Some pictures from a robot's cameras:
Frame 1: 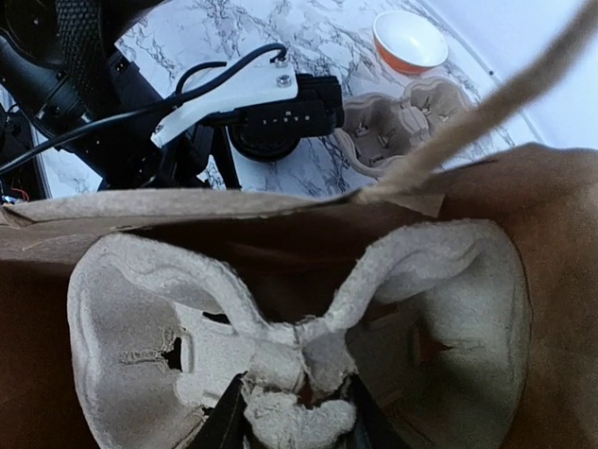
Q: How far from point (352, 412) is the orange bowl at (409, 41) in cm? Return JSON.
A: {"answer_cm": 51.9}
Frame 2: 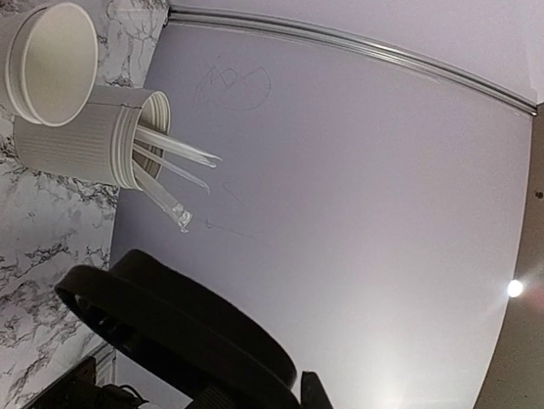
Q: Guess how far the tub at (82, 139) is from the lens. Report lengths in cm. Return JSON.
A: {"answer_cm": 27.7}
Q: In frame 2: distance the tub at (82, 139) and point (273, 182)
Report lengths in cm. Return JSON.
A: {"answer_cm": 43.2}
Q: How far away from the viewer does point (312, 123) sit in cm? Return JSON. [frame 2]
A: {"answer_cm": 67.3}
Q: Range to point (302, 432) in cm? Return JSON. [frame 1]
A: {"answer_cm": 6.2}
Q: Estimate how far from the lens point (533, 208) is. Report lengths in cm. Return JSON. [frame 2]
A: {"answer_cm": 173.1}
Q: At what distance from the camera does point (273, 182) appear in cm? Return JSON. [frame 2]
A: {"answer_cm": 66.7}
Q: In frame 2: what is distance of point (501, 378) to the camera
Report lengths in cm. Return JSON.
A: {"answer_cm": 157.6}
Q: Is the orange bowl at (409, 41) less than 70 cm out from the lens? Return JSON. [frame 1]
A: {"answer": true}
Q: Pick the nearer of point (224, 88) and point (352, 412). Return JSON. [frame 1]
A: {"answer": "point (352, 412)"}
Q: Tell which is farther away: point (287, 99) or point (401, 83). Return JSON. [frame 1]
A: {"answer": "point (401, 83)"}
